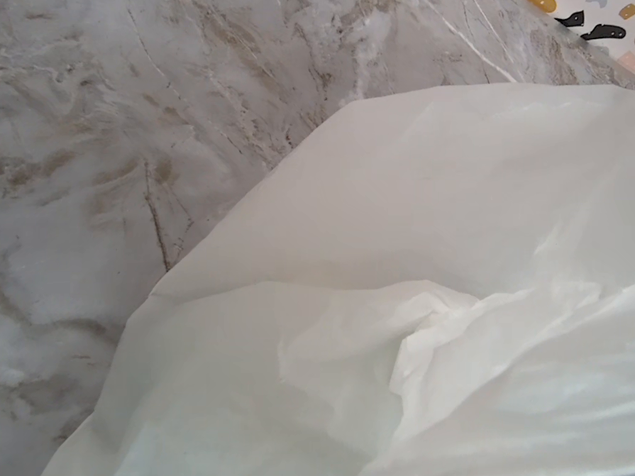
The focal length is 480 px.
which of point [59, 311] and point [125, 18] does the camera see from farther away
Point [125, 18].
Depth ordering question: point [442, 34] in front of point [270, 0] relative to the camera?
No.
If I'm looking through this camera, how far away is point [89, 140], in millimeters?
Around 270 mm.
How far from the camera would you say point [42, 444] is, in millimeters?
Around 228 mm.
